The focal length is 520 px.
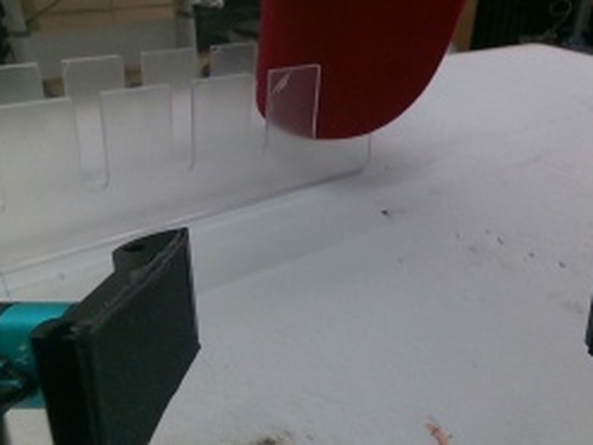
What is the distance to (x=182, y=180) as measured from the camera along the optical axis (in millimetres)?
248

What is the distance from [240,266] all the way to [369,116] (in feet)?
0.372

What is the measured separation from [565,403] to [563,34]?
3.700 metres

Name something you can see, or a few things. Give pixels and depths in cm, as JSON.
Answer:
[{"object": "cap", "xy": [362, 29], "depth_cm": 25.3}]

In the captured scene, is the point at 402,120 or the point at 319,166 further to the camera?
the point at 402,120

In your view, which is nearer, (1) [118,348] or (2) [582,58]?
(1) [118,348]

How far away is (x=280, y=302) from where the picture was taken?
0.202 meters

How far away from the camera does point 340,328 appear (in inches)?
7.45

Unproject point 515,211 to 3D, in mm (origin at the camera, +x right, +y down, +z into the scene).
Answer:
(119, -6, 273)

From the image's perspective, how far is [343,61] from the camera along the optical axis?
0.857ft

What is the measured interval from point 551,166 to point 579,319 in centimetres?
16.6

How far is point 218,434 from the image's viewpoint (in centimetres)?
14.9

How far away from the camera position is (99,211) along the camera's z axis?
9.12 inches

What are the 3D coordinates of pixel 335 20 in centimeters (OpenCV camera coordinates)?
(2.0, -9.8, 25.1)

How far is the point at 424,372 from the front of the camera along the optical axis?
170mm

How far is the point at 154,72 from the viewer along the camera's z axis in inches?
11.01

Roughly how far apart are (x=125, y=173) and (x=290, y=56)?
0.329ft

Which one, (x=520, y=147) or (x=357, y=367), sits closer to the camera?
(x=357, y=367)
